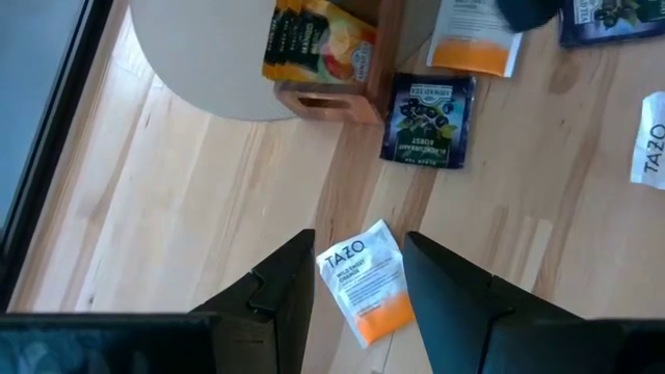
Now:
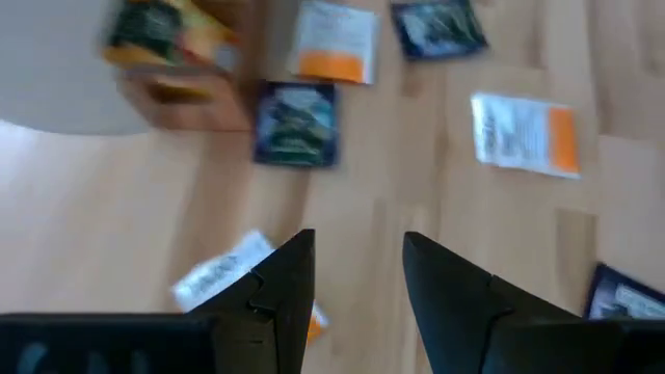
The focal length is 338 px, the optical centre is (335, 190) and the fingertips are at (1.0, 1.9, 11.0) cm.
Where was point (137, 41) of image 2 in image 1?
[291, 57]
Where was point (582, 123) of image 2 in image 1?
out of view
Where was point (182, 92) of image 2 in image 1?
[326, 99]
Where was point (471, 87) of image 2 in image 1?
[646, 82]
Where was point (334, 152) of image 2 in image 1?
[463, 152]
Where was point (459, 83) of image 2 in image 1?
[629, 73]
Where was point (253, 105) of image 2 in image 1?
[387, 100]
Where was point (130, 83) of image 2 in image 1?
[285, 93]
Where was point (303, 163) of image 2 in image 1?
[428, 163]
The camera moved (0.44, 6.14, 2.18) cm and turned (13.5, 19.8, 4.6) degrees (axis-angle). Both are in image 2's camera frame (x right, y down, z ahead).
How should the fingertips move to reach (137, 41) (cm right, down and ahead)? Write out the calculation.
Same point in image 1: (291, 57)
Lens distortion: small
Without the rotation = (291, 57) rotated by (-13.5, -19.8, -4.6) degrees = (160, 142)
Disparity in y = 142 - 41 = 101 px
Pixels from centre = 142 - 190 = -48 px
Depth = (focal length · move down - pixels from centre · move ahead) / disparity = (338 · 6.14 - (-48) · 2.18) / 101 = (2075.32 - (-104.64)) / 101 = 2179.96 / 101 = 21.6 cm
Right of the camera ≈ -12.8 cm
Down from the camera ≈ -9.7 cm
Offset = (right, down, depth) - fingertips = (-12.8, -9.7, 21.6) - (1.0, 1.9, 11.0) = (-13.8, -11.6, 10.6) cm
Between the fingers? no
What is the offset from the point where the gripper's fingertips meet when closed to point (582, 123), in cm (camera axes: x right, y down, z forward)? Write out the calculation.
Same point in image 1: out of view, so can't triangulate
Depth ≈ 27.6 cm
Right of the camera ≈ 20.5 cm
Down from the camera ≈ -5.6 cm
Offset = (right, down, depth) - fingertips = (20.5, -5.6, 27.6) - (1.0, 1.9, 11.0) = (19.5, -7.5, 16.6) cm
Between the fingers? no
